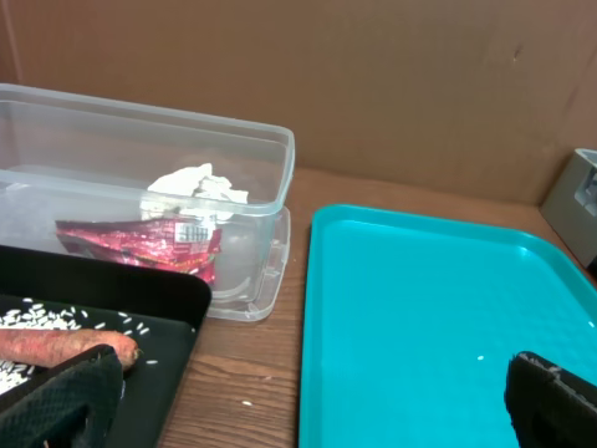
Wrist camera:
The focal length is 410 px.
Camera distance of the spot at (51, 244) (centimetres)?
Looks like 31.6 centimetres.
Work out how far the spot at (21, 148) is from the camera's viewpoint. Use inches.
Around 17.9 inches.
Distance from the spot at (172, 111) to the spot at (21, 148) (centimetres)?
It's about 17.7 centimetres.
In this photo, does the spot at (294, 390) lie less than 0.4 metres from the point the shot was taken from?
Yes
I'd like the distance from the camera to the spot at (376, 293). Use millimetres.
The camera is 382 millimetres from the spot at (376, 293).
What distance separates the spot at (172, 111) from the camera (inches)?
Its depth is about 17.0 inches.
